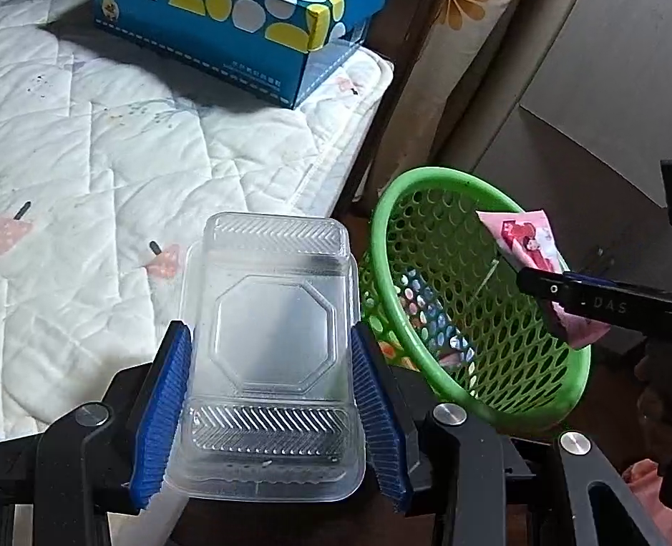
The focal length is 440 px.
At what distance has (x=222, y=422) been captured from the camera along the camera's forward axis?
0.388ft

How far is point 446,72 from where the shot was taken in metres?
0.72

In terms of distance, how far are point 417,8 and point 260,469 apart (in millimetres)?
421

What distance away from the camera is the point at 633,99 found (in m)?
0.55

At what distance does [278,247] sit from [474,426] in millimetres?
80

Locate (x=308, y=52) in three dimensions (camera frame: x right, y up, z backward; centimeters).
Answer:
(-1.5, 14.4, -26.4)

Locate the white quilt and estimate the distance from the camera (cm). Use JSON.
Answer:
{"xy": [17, 136], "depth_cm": 22.9}

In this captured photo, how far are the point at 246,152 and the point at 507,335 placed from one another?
0.39 m

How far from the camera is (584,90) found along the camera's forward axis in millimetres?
573

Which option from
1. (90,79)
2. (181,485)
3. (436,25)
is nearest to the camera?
(181,485)

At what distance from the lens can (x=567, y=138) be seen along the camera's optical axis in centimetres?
64.8

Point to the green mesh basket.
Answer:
(481, 365)

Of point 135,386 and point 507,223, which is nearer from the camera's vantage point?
point 135,386

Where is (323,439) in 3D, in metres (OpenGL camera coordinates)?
(-0.002, -0.049, -0.122)

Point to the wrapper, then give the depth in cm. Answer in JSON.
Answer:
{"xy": [517, 232], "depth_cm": 32.5}

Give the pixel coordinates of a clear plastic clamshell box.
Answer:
(273, 365)

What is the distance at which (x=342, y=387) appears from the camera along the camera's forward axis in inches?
5.08

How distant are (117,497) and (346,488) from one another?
75mm

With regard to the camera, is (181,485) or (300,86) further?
(300,86)

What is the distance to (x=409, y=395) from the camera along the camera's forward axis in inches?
3.64

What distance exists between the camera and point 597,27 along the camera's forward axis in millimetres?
493
